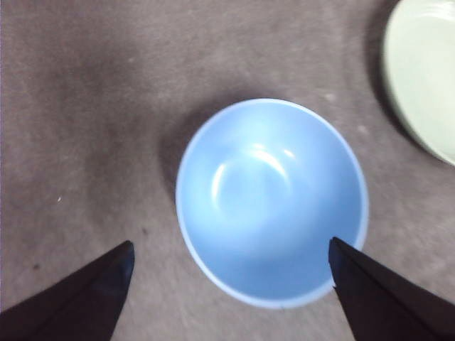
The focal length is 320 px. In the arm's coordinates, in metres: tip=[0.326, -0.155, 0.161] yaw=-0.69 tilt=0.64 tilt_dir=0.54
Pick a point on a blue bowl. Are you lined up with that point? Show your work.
Blue bowl: pixel (271, 181)
Spot straight below the gripper: (202, 249)
Gap right in the image ≈ 0.062 m
Gap up in the image ≈ 0.054 m
Image right, in the arm's axes = (cos(yaw), sin(yaw)) = (cos(-0.69), sin(-0.69)) = (0.771, -0.637)
Image up, in the arm's axes = (-sin(yaw), cos(yaw)) = (0.637, 0.771)
Move = gap right * image right + gap up * image up = 0.062 * (0.771, -0.637) + 0.054 * (0.637, 0.771) = (0.082, 0.002) m
Target = tip + move = (0.326, -0.155) + (0.082, 0.002) = (0.408, -0.153) m
Length of the move = sqrt(0.082^2 + 0.002^2) = 0.082 m
Lined up (within 0.02 m)? 0.082 >= 0.02, so no
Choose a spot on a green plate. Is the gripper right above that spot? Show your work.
Green plate: pixel (419, 39)
Spot straight below the gripper: (202, 249)
Gap right in the image ≈ 0.234 m
Gap up in the image ≈ 0.216 m
Image right, in the arm's axes = (cos(yaw), sin(yaw)) = (cos(-0.69), sin(-0.69)) = (0.771, -0.637)
Image up, in the arm's axes = (-sin(yaw), cos(yaw)) = (0.637, 0.771)
Move = gap right * image right + gap up * image up = 0.234 * (0.771, -0.637) + 0.216 * (0.637, 0.771) = (0.318, 0.017) m
Target = tip + move = (0.326, -0.155) + (0.318, 0.017) = (0.644, -0.138) m
Length of the move = sqrt(0.318^2 + 0.017^2) = 0.318 m
Lined up (within 0.02 m)? 0.318 >= 0.02, so no
